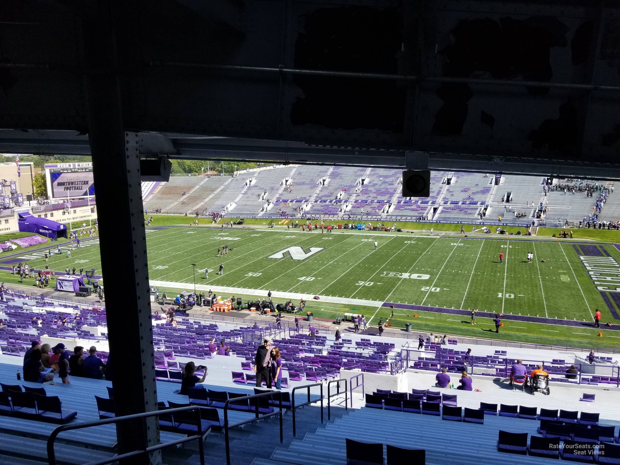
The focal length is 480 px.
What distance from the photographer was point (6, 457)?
486cm

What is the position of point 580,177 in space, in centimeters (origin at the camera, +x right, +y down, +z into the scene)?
(436, -90, 771)

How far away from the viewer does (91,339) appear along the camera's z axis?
18.1 metres

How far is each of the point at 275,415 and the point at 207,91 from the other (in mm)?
5968

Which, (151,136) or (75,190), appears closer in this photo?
(151,136)

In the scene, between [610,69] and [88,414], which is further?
[88,414]

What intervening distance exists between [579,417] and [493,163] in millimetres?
6364

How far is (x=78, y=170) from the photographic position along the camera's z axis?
6512 cm

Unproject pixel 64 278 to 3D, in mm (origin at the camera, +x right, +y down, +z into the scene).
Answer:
(-16783, 3116, 32625)

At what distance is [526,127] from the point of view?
5367 millimetres

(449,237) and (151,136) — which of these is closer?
(151,136)

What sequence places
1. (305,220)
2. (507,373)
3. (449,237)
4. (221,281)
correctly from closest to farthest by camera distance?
1. (507,373)
2. (221,281)
3. (449,237)
4. (305,220)

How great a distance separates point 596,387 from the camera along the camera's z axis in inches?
522

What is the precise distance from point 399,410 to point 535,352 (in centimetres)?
1226

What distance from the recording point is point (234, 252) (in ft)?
143

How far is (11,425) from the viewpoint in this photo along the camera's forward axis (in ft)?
19.7

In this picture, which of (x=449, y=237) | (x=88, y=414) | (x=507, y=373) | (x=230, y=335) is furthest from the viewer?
(x=449, y=237)

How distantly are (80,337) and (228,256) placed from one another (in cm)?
2339

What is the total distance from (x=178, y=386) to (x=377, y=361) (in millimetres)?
7507

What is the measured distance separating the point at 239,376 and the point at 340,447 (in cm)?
630

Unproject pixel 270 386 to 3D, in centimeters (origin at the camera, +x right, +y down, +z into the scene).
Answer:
(-83, 326, 1009)

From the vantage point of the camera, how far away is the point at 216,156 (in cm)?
879

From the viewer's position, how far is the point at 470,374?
1516 cm
